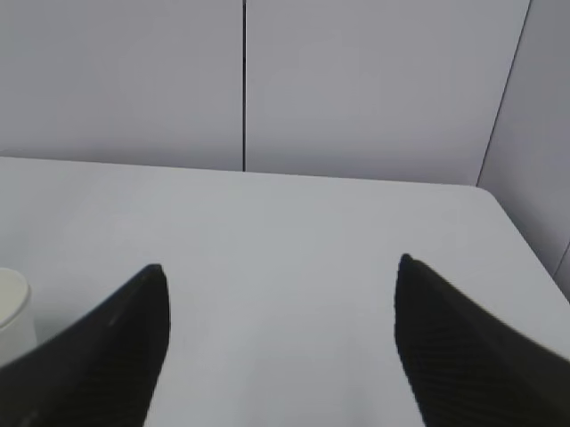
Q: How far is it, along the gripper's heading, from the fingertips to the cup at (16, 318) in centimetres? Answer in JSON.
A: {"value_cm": 14.5}
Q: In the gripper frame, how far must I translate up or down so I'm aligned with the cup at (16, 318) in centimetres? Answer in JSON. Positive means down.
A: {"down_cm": 12.7}
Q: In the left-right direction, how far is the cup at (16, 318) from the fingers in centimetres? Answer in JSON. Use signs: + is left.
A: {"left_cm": 18.0}
